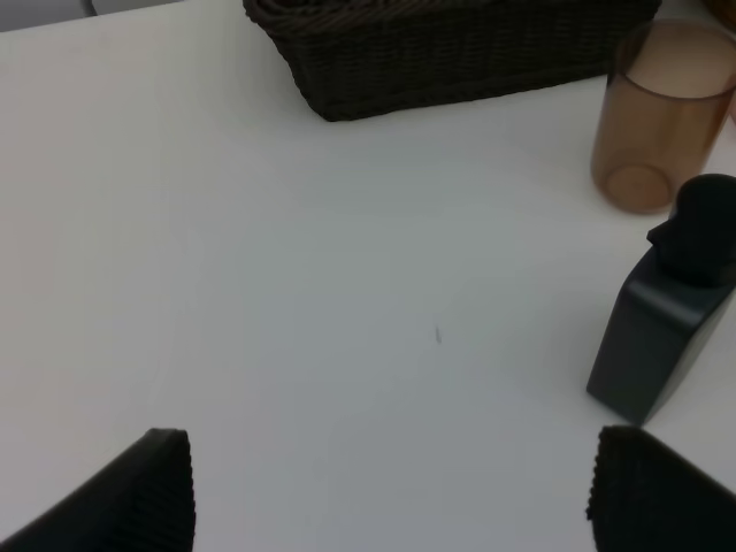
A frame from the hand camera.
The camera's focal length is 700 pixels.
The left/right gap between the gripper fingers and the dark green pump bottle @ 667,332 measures 0.115 meters to the right.
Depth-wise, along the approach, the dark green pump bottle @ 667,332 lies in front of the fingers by 0.149 meters.
